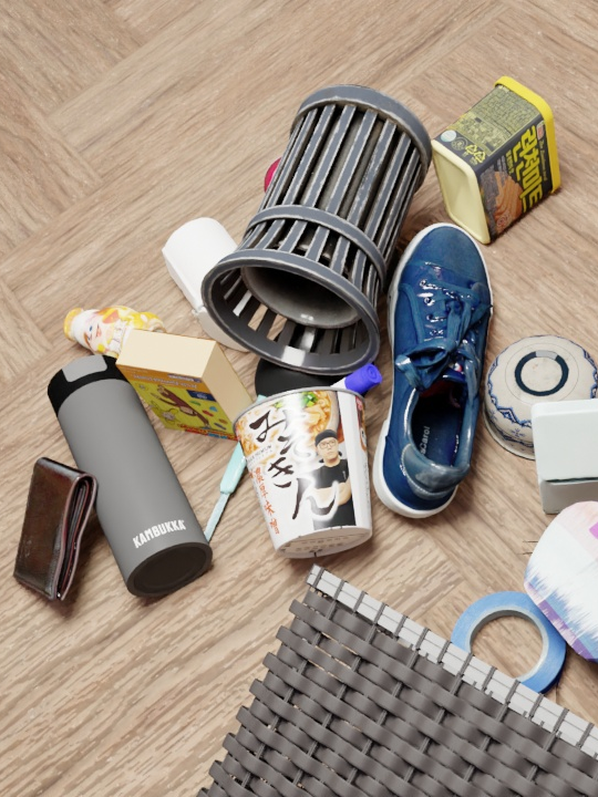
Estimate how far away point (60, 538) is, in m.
0.932
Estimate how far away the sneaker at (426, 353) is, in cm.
90.9
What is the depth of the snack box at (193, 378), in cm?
97.1
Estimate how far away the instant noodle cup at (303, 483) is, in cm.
90.4
